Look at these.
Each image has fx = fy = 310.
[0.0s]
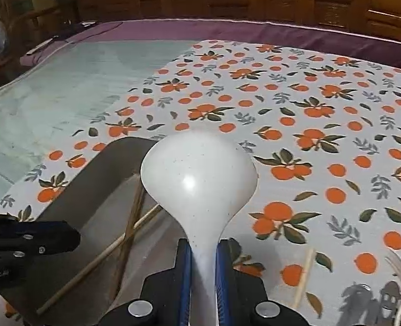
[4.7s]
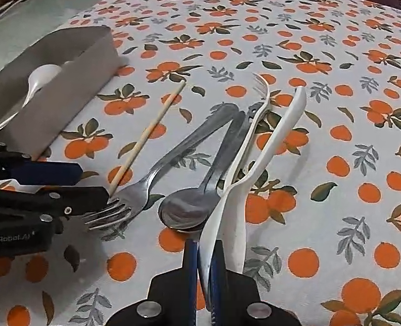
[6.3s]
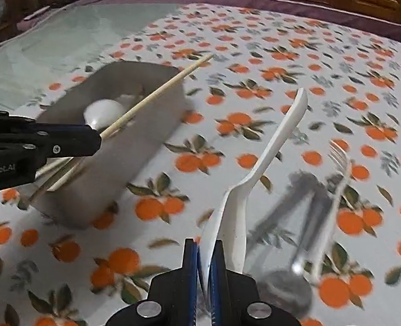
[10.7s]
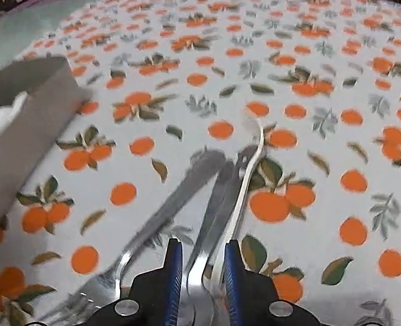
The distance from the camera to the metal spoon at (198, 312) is 156 millimetres.
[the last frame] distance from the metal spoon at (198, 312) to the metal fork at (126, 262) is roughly 56 millimetres
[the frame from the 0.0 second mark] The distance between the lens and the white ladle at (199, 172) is 130 millimetres.
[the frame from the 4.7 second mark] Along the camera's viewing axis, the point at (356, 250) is 180 millimetres out.
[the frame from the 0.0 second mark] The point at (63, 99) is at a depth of 581 millimetres.
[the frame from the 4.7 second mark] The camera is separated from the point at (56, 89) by 272 millimetres.
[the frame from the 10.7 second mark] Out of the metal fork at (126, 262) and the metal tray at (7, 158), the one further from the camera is the metal tray.
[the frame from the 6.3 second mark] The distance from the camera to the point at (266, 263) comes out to 220 millimetres.
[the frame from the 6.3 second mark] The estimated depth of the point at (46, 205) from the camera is 243 millimetres.
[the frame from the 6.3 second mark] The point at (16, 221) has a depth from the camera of 267 millimetres.
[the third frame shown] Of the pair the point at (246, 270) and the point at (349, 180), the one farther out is the point at (349, 180).
